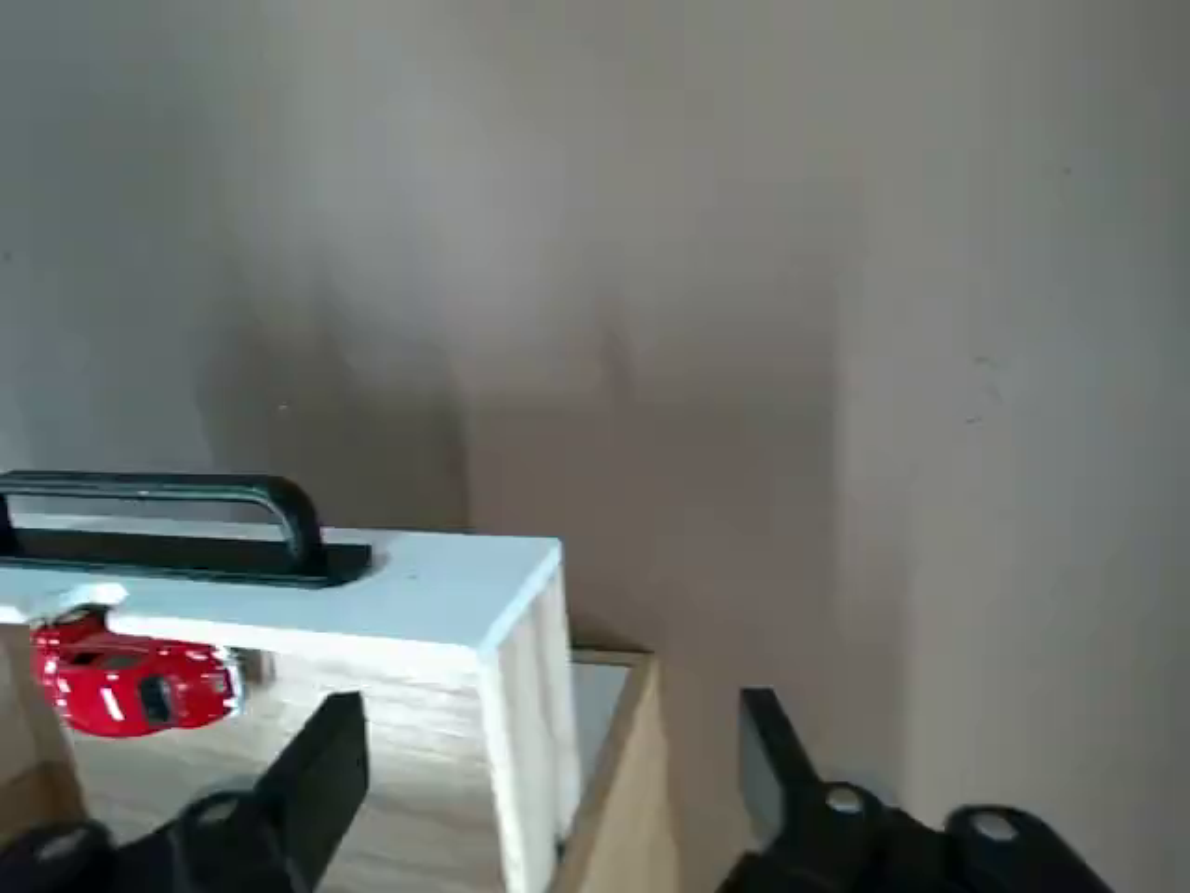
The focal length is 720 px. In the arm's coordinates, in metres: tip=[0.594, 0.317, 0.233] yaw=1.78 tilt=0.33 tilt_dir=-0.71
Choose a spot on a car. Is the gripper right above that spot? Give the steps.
Car: at (132, 678)
Where the gripper would land: (701, 422)
Error right in the image ≈ -0.180 m
Error up in the image ≈ -0.060 m
Image right, in the arm's axes = (cos(yaw), sin(yaw)) = (cos(1.78), sin(1.78)) = (-0.208, 0.978)
Image up, in the arm's axes = (-sin(yaw), cos(yaw)) = (-0.978, -0.208)
Move = error right * image right + error up * image up = -0.180 * (-0.208, 0.978) + (-0.060) * (-0.978, -0.208) = (0.096, -0.164) m
Goal = tip + move = (0.594, 0.317) + (0.096, -0.164) = (0.690, 0.153) m
Distance to move = sqrt(0.096^2 + (-0.164)^2) = 0.190 m
Lined up (within 0.02 m)? 0.190 >= 0.02, so no
